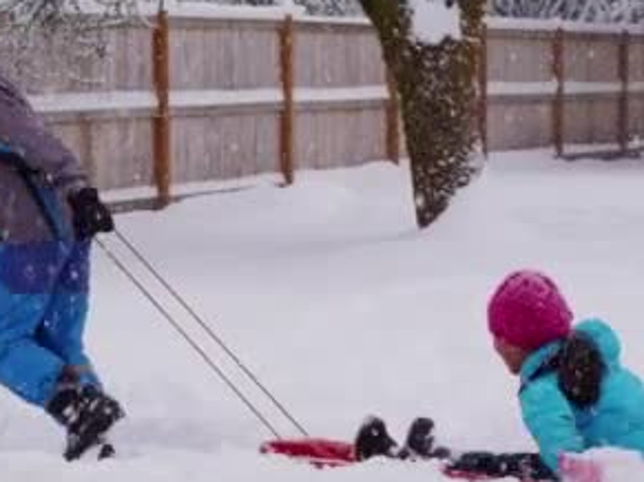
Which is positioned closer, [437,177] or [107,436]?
[107,436]

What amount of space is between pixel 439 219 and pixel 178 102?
3.94 metres

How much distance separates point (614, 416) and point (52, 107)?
9.37 meters

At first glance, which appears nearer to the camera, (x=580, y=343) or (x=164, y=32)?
(x=580, y=343)

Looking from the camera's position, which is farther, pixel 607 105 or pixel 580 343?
pixel 607 105

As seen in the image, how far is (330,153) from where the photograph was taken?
694 inches

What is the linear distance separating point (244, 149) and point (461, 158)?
169 inches

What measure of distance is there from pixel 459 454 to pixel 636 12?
21489mm

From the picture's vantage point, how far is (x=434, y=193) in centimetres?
1202

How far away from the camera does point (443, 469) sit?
4748 millimetres

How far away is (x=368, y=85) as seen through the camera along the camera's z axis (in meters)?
18.3

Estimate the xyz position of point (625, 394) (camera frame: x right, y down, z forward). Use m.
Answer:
(0.89, 0.45, 4.77)

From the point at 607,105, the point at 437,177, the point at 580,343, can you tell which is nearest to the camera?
the point at 580,343

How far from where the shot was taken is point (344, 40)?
17701 mm

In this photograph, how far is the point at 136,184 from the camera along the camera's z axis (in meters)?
14.6

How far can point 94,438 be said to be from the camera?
5346 mm

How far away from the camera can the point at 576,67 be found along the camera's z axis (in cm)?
2253

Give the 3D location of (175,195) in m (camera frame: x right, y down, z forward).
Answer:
(-1.38, -0.43, 15.01)

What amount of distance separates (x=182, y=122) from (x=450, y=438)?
922cm

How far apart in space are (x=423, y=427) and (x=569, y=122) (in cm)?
1802

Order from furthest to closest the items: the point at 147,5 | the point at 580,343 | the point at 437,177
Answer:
the point at 147,5 > the point at 437,177 > the point at 580,343

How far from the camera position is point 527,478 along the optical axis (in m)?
4.75

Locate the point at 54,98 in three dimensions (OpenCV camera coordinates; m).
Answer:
(-2.29, -1.22, 13.46)
